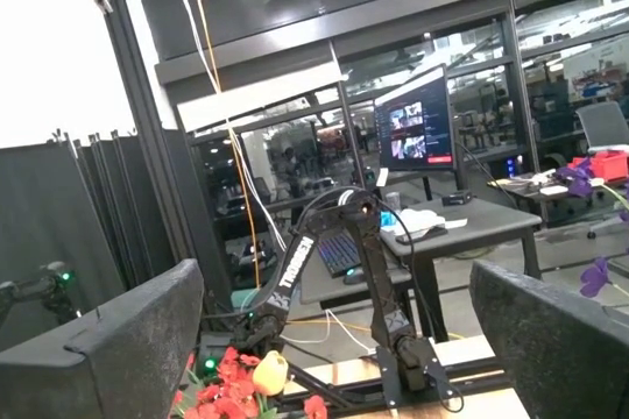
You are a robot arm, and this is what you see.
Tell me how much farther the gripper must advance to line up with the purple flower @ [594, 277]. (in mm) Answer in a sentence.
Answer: In the pointing direction, the distance still to close between the jaws and the purple flower @ [594, 277] is 175 millimetres.
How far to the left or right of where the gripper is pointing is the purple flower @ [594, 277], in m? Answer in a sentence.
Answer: Measured left/right from the fingertips, the purple flower @ [594, 277] sits 0.23 metres right.
